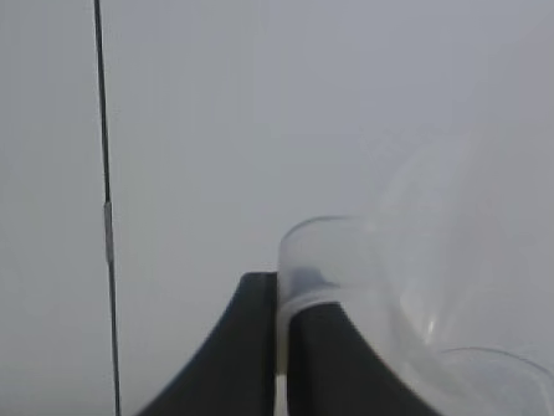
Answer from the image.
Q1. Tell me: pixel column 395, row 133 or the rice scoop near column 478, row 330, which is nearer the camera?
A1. pixel column 395, row 133

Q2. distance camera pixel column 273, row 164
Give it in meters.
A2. around 0.440 m

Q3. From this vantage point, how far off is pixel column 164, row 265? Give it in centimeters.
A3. around 45.9 cm

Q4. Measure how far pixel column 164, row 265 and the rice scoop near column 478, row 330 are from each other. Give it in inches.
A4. around 9.9 in

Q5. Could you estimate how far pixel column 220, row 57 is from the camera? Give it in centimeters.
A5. around 40.9 cm

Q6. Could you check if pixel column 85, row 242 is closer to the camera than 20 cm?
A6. no

